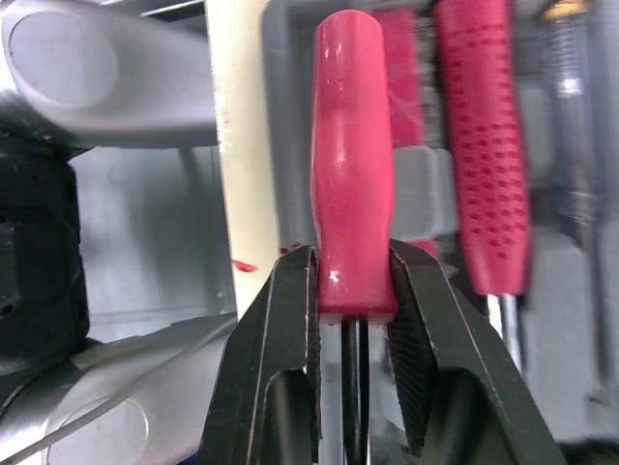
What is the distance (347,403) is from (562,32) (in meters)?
0.12

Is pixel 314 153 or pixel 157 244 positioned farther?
pixel 157 244

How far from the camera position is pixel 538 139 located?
12.1cm

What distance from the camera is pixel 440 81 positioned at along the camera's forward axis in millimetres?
120

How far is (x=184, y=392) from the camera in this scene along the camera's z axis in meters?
0.28

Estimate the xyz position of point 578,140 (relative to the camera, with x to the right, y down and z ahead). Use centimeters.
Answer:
(8.4, -2.9, 11.7)

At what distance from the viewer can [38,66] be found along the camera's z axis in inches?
8.59

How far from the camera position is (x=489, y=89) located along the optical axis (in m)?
0.12

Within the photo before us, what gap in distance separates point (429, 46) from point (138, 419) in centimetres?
27.2

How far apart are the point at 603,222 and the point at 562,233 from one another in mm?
12

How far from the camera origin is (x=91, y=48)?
224mm

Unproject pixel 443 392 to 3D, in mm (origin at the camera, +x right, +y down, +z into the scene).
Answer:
(21, 25, 60)

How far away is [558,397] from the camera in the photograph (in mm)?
119

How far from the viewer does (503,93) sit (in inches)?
4.58

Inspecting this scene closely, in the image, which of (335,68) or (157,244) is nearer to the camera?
(335,68)

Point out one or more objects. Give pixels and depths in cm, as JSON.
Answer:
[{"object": "screwdriver", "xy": [484, 145], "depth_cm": 11.9}]

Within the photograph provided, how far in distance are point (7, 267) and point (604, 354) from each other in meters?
0.29
